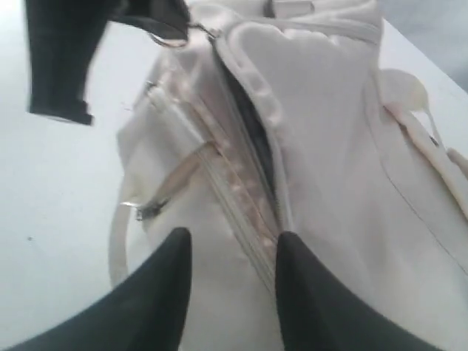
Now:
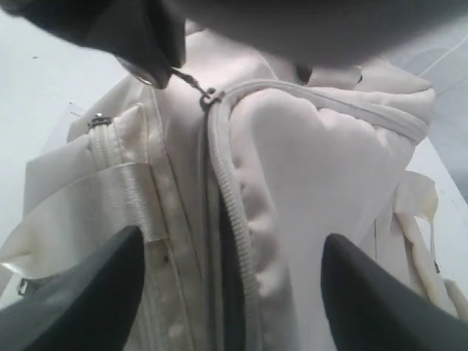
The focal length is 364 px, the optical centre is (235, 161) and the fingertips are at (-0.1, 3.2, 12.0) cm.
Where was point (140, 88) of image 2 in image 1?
[167, 59]
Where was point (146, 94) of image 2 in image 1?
[172, 62]
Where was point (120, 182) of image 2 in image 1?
[175, 115]
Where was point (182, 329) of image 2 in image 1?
[239, 187]
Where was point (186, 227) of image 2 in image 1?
[222, 130]
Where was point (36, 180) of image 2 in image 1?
[126, 138]
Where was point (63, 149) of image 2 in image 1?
[137, 112]
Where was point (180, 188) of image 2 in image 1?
[212, 111]
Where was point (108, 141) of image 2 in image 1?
[161, 95]
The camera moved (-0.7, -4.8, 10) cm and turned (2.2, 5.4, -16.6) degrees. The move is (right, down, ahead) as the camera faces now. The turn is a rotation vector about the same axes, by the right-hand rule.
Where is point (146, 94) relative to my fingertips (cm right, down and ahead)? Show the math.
Same point in image 1: (172, 62)
Lens distortion: small
With the camera's turn undone = (172, 62) rotated by (-2.2, -5.4, 16.6) degrees = (167, 56)
Shift in y = 56 - 94 = -38 px
Pixels from centre = 56 - 161 = -105 px
Depth = (focal length * move down - pixels from centre * move ahead) / shift = (364 * (-4.8) - (-105) * 10) / (-38) = (-1747.2 - (-1050)) / (-38) = -697.2 / (-38) = 18.3 cm
Right of the camera = (x - centre x) * depth / focal length = (146 - 235) * 18.3 / 364 = -4.5 cm
Down from the camera = (y - centre y) * depth / focal length = (94 - 161) * 18.3 / 364 = -3.4 cm
Offset = (right, down, depth) - fingertips = (-4.5, -3.4, 18.3) - (-0.1, 3.2, 12.0) = (-4.4, -6.6, 6.3) cm
Between the fingers? no
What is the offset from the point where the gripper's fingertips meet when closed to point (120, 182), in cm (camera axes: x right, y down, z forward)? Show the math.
Same point in image 1: (175, 115)
Lens distortion: small
With the camera's turn undone = (175, 115) rotated by (-2.2, -5.4, 16.6) degrees = (154, 108)
Shift in y = 108 - 182 = -74 px
Pixels from centre = 108 - 161 = -53 px
Depth = (focal length * move down - pixels from centre * move ahead) / shift = (364 * (-4.8) - (-53) * 10) / (-74) = (-1747.2 - (-530)) / (-74) = -1217.2 / (-74) = 16.4 cm
Right of the camera = (x - centre x) * depth / focal length = (120 - 235) * 16.4 / 364 = -5.2 cm
Down from the camera = (y - centre y) * depth / focal length = (182 - 161) * 16.4 / 364 = 0.9 cm
Offset = (right, down, depth) - fingertips = (-5.2, 0.9, 16.4) - (-0.1, 3.2, 12.0) = (-5.1, -2.3, 4.4) cm
Between the fingers? no
